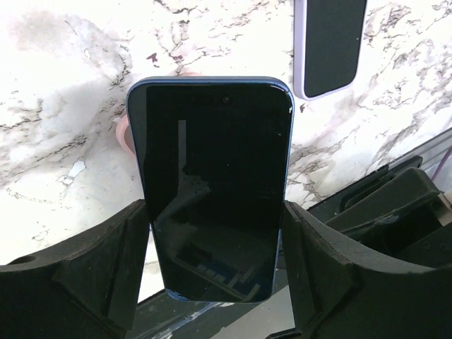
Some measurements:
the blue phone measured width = 7.0 centimetres
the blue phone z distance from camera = 13.6 centimetres
